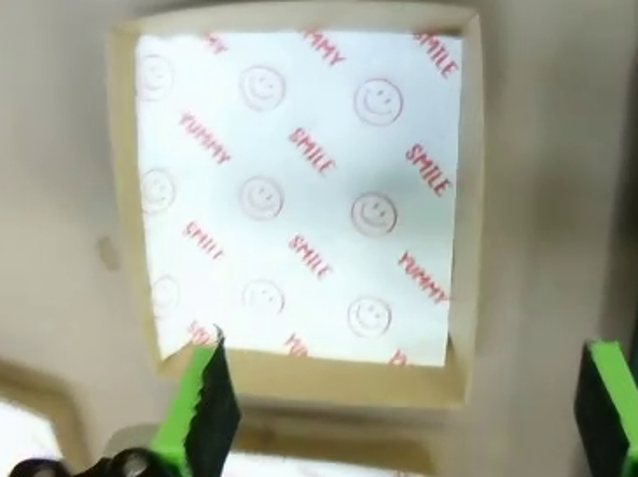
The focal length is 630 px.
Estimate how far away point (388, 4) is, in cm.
22.4
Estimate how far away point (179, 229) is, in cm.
25.5
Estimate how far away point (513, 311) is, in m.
0.250
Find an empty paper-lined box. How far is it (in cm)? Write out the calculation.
Pixel: (296, 189)
Endpoints: (118, 198), (483, 207)
Size in the image = sqrt((483 - 118)^2 + (207 - 198)^2) = 365 px
Actual size: about 14.6 cm
Depth = focal length * actual size / size in the image = 630 * 14.6 / 365 = 25.2 cm
